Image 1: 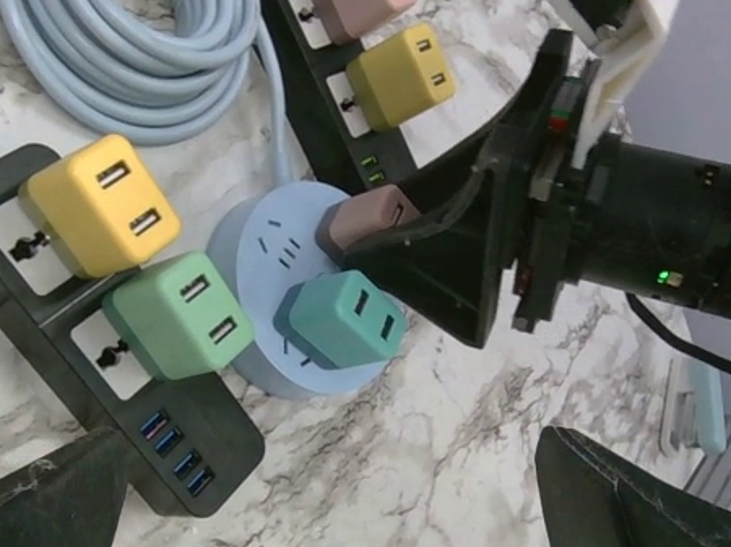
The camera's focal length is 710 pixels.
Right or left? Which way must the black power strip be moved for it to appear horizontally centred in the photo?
Right.
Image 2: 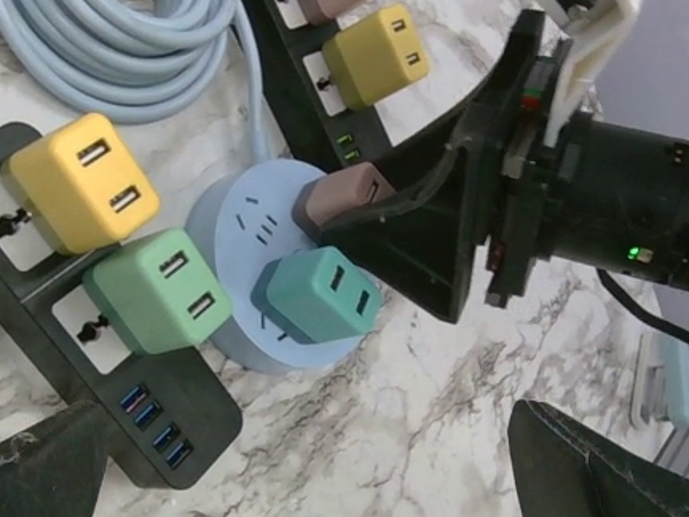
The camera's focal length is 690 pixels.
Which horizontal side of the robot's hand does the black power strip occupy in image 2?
Left.
